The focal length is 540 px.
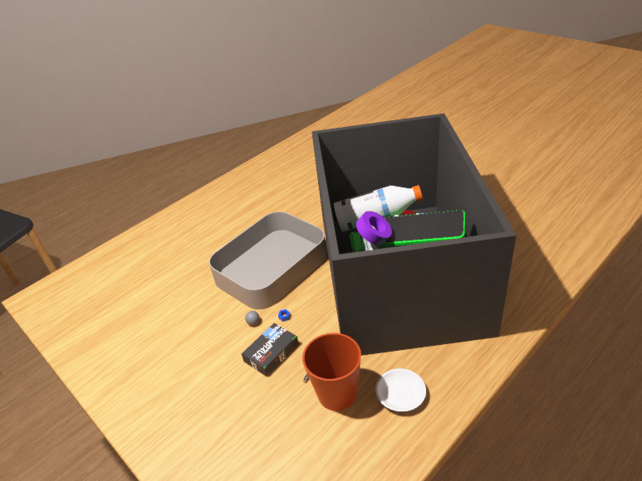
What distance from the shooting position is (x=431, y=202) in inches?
45.90

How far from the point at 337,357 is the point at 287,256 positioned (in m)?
0.317

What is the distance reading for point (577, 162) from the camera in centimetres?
125.3

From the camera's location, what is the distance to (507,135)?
137.5 centimetres

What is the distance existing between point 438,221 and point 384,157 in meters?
0.255

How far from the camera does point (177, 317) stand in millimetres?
1002

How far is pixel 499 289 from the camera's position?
819 mm

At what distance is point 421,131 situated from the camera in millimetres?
1052

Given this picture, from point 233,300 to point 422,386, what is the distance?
1.291 feet

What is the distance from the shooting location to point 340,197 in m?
1.136

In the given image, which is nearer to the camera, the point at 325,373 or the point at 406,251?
the point at 406,251

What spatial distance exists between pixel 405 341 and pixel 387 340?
0.031 metres

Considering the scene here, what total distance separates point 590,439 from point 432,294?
1.142 metres

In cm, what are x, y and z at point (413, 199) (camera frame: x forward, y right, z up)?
(101.8, 17.5, 7.8)

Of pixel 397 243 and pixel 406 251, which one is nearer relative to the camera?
pixel 406 251

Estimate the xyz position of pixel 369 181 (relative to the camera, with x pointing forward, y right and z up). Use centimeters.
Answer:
(111.5, 10.0, 12.3)

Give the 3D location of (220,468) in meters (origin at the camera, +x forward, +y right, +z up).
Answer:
(0.764, -0.144, -0.327)

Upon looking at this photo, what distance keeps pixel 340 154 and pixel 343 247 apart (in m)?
0.189

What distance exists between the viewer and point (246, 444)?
790 mm

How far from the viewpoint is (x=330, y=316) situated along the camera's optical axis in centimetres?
96.5

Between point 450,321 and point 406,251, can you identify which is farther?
point 450,321
